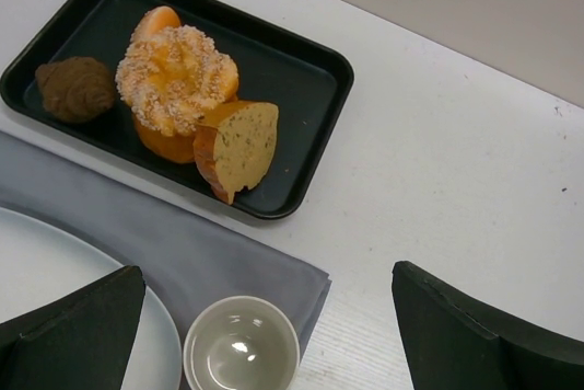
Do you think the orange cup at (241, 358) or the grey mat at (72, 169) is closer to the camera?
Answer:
the orange cup
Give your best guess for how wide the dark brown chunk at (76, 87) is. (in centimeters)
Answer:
about 7.2 centimeters
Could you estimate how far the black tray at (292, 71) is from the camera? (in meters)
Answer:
about 0.533 meters
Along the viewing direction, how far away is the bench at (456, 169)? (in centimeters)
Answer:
about 51.3 centimeters
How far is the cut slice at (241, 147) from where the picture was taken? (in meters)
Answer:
about 0.406 meters
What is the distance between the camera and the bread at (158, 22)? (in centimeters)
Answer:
about 46.4 centimeters
